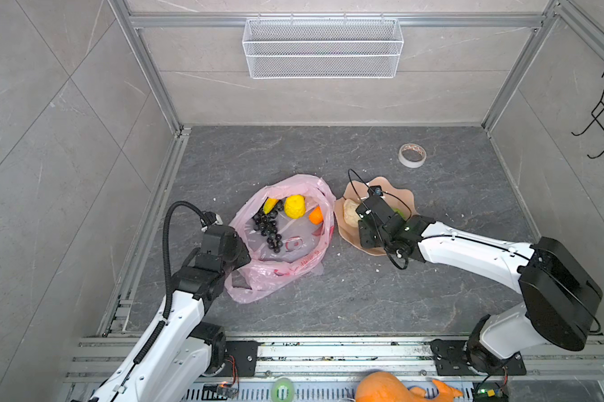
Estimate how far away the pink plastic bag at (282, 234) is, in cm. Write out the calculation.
Edges: (277, 290), (286, 178)
Real size ~ 29.9 cm
Size in pixels = sqrt((286 - 277)**2 + (290 - 178)**2) = 112 px
Focal length ~ 330 px
Depth = focal length * real size / size in pixels = 330 * 29.9 / 112 = 88.1 cm
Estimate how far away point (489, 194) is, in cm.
104.7
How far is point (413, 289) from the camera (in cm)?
85.5
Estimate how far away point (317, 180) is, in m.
0.912
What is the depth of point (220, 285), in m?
0.617
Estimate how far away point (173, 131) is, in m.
1.247
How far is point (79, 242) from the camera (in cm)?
75.9
